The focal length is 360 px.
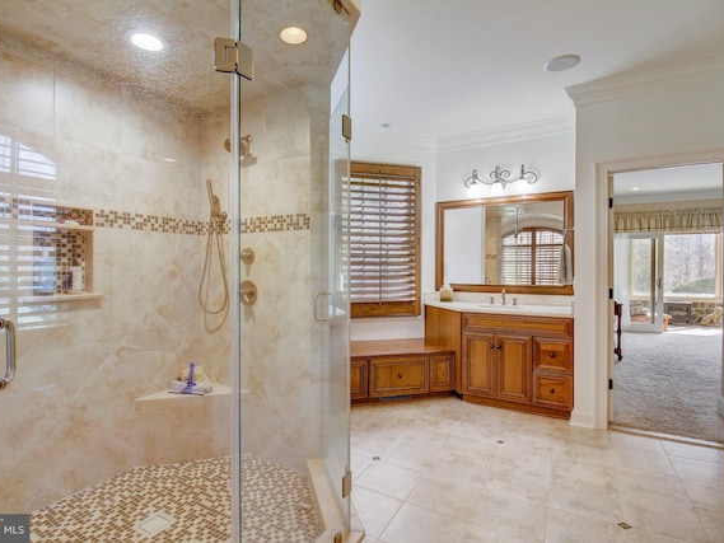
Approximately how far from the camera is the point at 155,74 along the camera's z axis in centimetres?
218

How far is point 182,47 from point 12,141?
998mm

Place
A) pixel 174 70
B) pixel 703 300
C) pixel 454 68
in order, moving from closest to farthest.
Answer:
pixel 174 70, pixel 454 68, pixel 703 300

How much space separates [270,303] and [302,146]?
3.19 ft

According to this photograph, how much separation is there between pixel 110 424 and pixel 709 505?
3.33 metres

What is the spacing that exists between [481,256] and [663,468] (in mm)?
2165

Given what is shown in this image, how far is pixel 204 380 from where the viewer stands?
7.89ft

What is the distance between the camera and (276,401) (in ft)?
7.09

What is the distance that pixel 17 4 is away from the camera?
1.58 meters

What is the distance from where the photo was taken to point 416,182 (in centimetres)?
390

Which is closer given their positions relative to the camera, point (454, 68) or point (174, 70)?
point (174, 70)

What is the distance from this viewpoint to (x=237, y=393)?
174 cm

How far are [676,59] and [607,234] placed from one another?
3.99ft

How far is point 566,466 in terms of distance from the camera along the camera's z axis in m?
2.28

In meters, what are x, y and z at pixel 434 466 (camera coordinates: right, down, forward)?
(0.45, 1.22, 2.25)

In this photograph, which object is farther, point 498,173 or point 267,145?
point 498,173

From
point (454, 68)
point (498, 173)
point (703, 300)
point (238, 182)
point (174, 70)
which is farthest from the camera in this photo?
point (703, 300)

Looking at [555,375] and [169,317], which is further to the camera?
[555,375]

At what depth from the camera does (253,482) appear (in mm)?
1875

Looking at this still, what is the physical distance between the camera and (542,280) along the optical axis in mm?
3544

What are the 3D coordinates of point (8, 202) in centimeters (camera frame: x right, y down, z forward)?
(-174, -34, 168)

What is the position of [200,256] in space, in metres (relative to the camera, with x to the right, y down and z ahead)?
(-1.16, -0.11, 2.51)

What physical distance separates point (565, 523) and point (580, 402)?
1392 millimetres
